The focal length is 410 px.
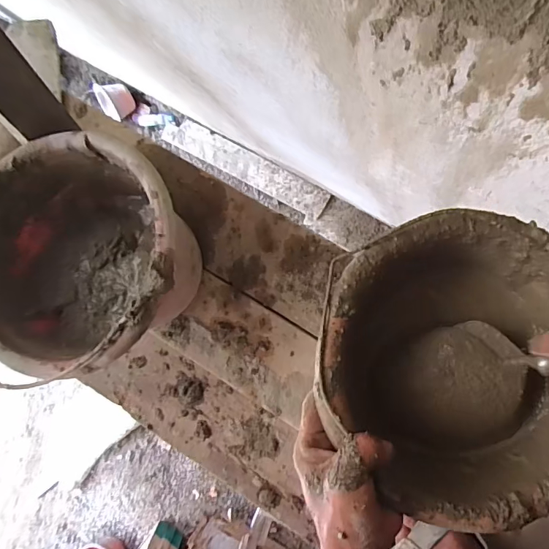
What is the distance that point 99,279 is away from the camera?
0.554 metres

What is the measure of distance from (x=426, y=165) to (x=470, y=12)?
605mm

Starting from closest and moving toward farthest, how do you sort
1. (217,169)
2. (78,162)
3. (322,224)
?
(78,162) → (322,224) → (217,169)

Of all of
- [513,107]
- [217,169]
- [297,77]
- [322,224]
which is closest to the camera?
[513,107]

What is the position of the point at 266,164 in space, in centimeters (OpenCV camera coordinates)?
(-1.8, -66.0, 258.8)

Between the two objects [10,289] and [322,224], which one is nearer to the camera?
[10,289]

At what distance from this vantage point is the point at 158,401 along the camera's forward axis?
1.995ft

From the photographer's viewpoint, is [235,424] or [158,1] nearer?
[235,424]

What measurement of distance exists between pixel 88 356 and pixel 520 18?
1.869 feet

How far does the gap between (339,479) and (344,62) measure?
73.8cm

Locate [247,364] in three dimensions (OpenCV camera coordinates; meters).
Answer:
(-0.029, 0.120, 0.558)

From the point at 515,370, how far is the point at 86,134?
487 millimetres

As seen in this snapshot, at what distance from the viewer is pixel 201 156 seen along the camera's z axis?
9.221 feet

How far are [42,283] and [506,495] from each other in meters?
0.535

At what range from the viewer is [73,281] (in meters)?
0.558

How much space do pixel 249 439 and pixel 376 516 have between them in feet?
1.020

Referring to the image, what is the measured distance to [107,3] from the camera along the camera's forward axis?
135.7 centimetres

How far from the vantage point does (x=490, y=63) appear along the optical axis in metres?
0.515

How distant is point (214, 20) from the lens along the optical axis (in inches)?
38.94

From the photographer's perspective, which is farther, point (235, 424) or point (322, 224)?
point (322, 224)

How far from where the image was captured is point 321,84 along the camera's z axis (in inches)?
36.91

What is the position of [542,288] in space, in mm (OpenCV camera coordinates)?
(247, 13, 342)

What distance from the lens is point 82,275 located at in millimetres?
560
